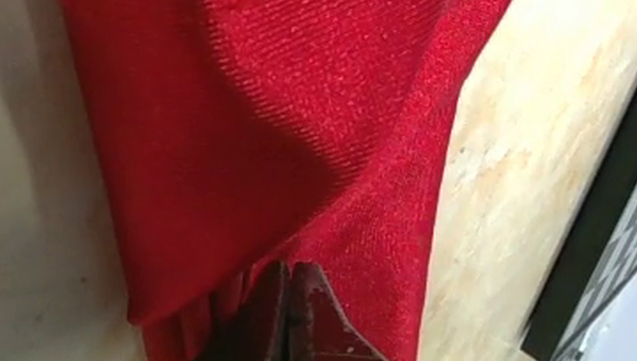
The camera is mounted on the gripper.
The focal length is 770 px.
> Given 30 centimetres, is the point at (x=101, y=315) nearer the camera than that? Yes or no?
Yes
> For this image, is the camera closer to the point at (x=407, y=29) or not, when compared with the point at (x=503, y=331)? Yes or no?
Yes
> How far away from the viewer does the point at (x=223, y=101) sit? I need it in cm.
8.8 centimetres
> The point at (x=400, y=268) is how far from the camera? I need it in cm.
18.0 centimetres
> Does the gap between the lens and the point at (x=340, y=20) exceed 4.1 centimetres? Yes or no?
Yes
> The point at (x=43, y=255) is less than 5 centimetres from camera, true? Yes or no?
No
